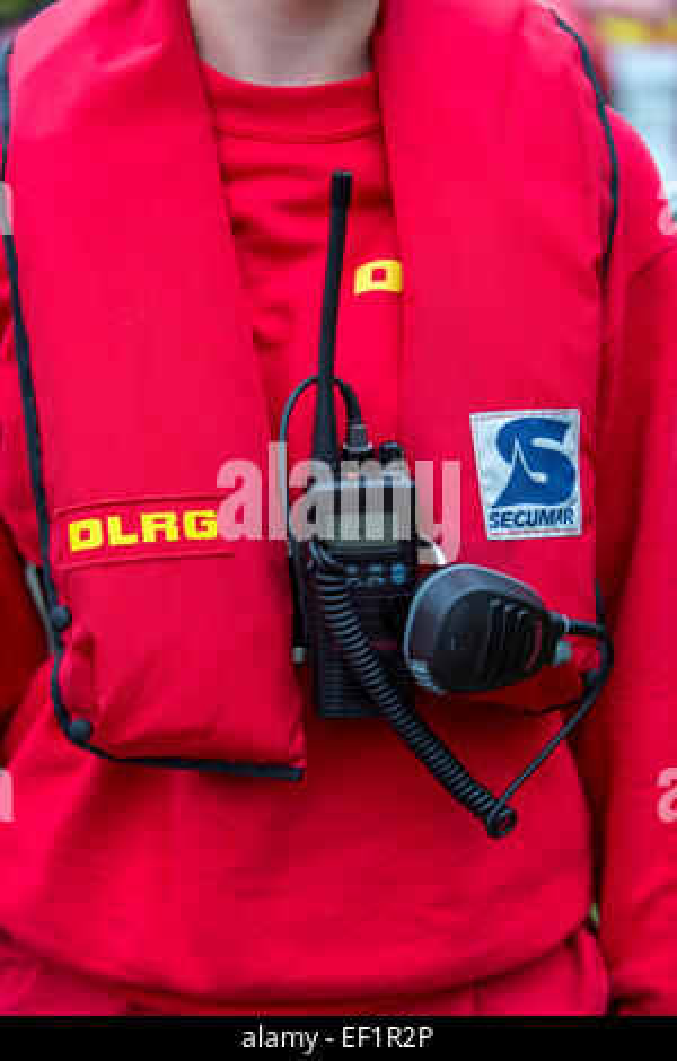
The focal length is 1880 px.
the radio antenna length estimate (inches): 6
true length of the handheld radio (inches): 14
